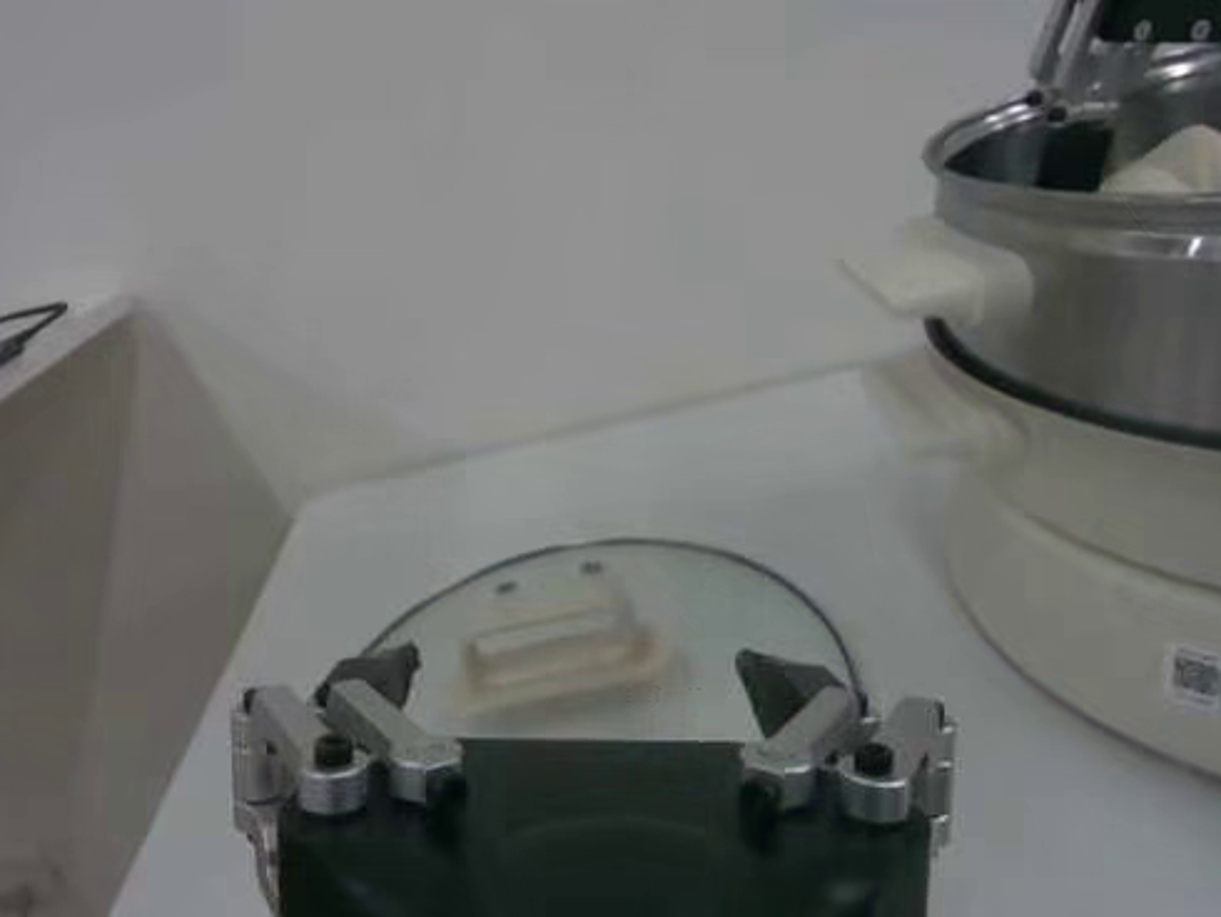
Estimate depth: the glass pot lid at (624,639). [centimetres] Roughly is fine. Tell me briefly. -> Looks like 39 cm.
